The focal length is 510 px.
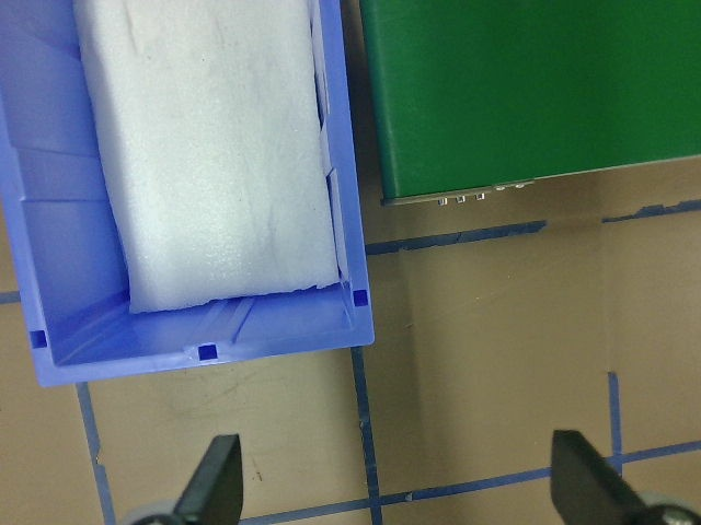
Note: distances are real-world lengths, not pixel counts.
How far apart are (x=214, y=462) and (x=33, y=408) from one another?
0.401 meters

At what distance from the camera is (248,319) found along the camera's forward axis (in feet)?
1.173

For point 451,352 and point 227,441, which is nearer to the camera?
point 227,441

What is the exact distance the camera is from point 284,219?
0.401 meters

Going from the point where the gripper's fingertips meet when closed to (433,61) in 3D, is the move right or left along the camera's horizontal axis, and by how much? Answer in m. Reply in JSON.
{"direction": "right", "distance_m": 0.044}

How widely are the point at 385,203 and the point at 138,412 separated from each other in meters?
0.284

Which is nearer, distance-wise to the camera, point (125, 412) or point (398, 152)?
point (398, 152)

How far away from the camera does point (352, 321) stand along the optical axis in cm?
31.7

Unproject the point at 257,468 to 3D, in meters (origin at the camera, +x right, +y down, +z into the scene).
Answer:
(-0.087, 0.187, 0.464)

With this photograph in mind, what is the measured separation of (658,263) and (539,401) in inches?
6.70

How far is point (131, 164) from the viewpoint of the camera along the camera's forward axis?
385 millimetres

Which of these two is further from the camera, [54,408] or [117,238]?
[54,408]

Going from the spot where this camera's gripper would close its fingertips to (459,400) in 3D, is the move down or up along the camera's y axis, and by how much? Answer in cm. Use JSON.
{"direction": "down", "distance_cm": 6.9}

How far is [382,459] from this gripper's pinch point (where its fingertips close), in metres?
0.337

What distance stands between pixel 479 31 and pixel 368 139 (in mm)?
120

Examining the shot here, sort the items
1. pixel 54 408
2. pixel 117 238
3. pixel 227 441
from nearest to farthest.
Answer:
pixel 227 441
pixel 117 238
pixel 54 408

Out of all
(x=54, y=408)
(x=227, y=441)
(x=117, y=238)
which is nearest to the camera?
(x=227, y=441)

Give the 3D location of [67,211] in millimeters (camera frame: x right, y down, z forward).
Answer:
(-188, -35, 333)

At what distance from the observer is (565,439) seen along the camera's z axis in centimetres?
13.7

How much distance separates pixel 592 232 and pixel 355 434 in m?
0.284

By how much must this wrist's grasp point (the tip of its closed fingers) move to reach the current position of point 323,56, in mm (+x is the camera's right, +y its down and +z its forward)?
(-30, -178, 132)

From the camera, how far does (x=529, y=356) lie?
47.2 cm

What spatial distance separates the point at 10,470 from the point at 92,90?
1.105 feet

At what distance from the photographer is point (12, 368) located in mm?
433

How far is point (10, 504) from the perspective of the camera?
0.448 m

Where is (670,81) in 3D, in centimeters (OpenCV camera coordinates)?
(23.5, -13.6, 37.4)

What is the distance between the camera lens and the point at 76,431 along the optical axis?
0.445 meters
